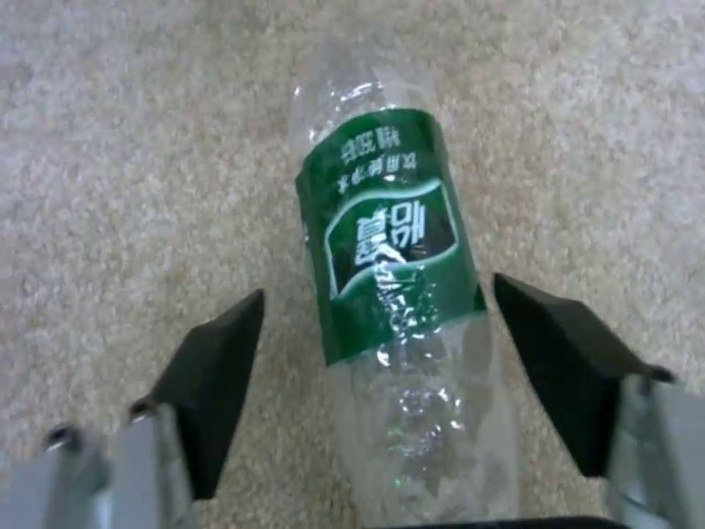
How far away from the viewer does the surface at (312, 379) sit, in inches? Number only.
6

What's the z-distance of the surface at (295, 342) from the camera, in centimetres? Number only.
15

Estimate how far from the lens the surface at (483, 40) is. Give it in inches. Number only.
8

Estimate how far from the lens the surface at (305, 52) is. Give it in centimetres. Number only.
19

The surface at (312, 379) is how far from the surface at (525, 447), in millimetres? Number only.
92

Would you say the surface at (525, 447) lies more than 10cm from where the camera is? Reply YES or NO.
YES.

